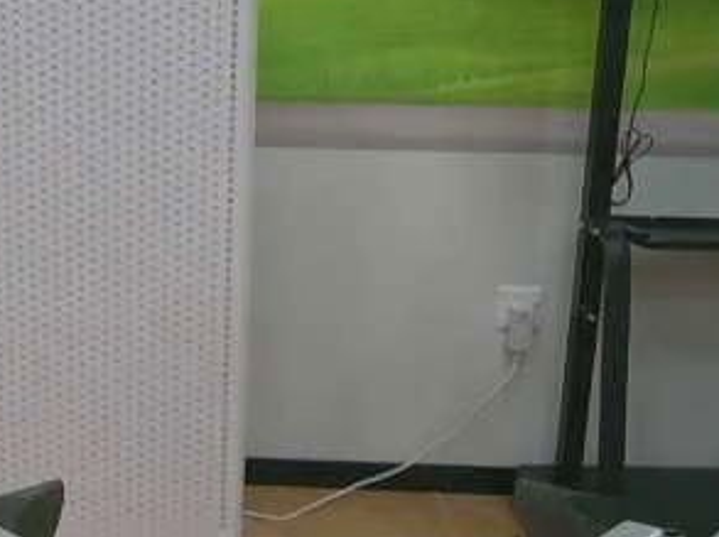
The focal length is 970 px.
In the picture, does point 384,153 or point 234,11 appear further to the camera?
point 384,153

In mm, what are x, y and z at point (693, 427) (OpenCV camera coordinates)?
(656, 318, 2002)

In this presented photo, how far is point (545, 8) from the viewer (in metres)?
1.804

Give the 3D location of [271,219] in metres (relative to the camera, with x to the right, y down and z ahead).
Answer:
(-0.171, -0.093, 1.835)

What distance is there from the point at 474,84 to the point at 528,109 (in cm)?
11.1

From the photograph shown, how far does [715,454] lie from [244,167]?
4.020 feet

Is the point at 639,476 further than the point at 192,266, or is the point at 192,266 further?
the point at 639,476

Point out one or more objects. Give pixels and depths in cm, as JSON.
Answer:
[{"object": "appliance", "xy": [47, 214], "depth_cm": 129.9}]

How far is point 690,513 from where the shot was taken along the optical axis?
1748 millimetres

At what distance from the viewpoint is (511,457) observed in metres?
1.987

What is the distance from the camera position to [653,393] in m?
1.980

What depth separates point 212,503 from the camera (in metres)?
1.402

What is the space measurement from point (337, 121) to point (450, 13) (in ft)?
0.920

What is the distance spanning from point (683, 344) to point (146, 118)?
1.192 meters

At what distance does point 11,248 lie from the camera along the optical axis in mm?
1305

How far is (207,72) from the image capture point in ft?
4.183

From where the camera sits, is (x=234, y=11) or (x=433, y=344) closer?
(x=234, y=11)

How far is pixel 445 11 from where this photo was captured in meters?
1.791
